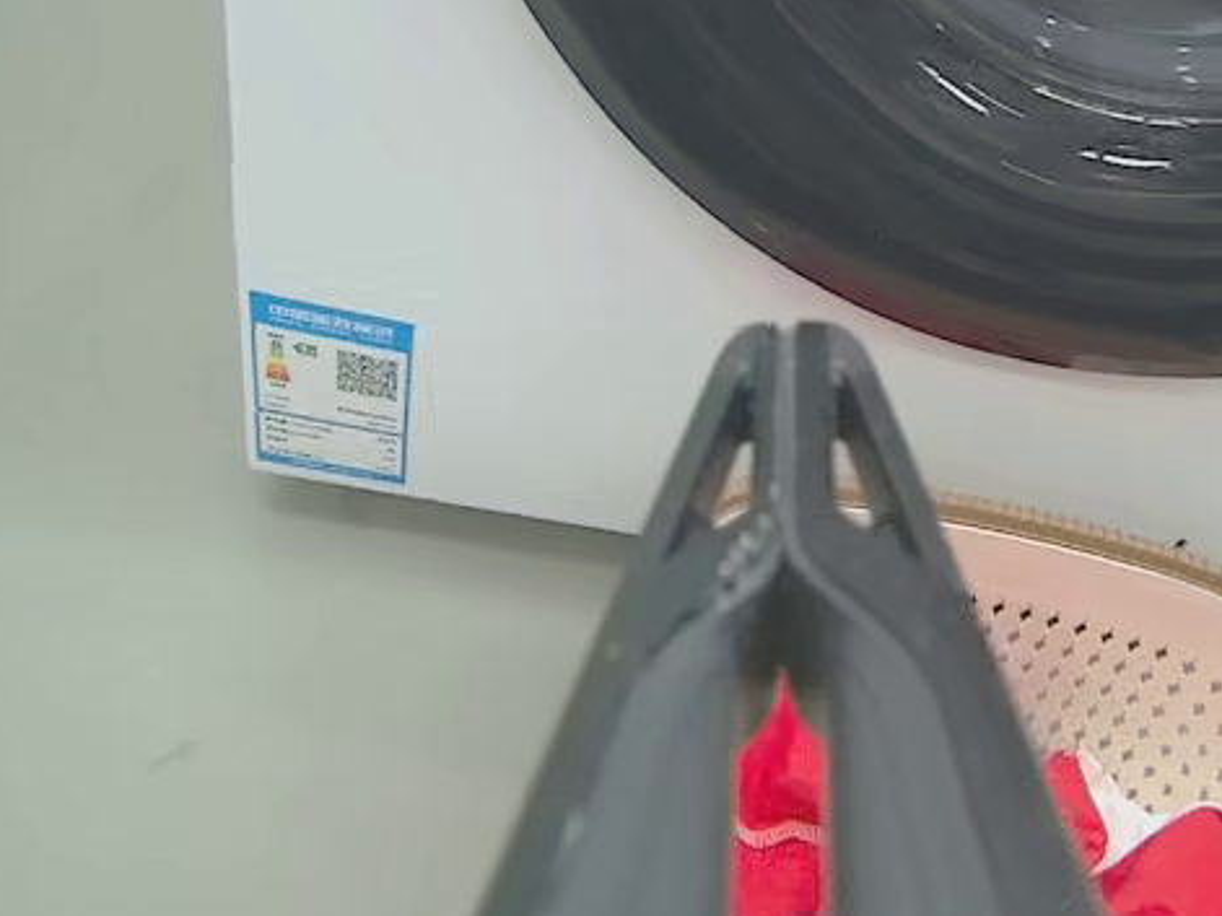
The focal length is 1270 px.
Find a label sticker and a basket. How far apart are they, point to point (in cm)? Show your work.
Label sticker: at (325, 354), depth ≈ 54.8 cm
Basket: at (1168, 678), depth ≈ 55.1 cm
Difference across the image ≈ 39.4 cm
Depth difference = 55.1 − 54.8 = 0.3 cm
Distance = √(difference across the image² + depth difference²) = √(39.4² + 0.3²) = 39.4 cm
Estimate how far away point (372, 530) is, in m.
0.632
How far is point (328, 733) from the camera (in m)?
0.550
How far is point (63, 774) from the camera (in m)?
0.504
